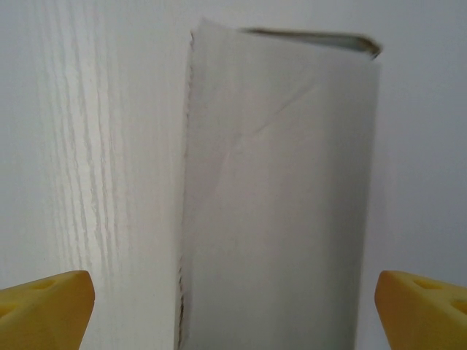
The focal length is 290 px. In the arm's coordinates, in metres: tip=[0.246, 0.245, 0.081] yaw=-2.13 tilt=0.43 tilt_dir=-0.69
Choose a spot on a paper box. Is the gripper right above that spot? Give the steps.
Paper box: pixel (277, 197)
Where the gripper would land: (230, 232)
Error right in the image ≈ 0.028 m
Error up in the image ≈ 0.020 m
Image right, in the arm's axes = (cos(yaw), sin(yaw)) = (cos(-2.13), sin(-2.13)) = (-0.531, -0.848)
Image up, in the arm's axes = (-sin(yaw), cos(yaw)) = (0.848, -0.531)
Move = error right × image right + error up × image up = 0.028 × (-0.531, -0.848) + 0.020 × (0.848, -0.531) = (0.002, -0.034) m
New position = tip + move = (0.246, 0.245) + (0.002, -0.034) = (0.248, 0.211) m
Distance to move = √(0.002² + (-0.034)²) = 0.034 m
Lined up (within 0.02 m)? 0.034 ≥ 0.02, so no
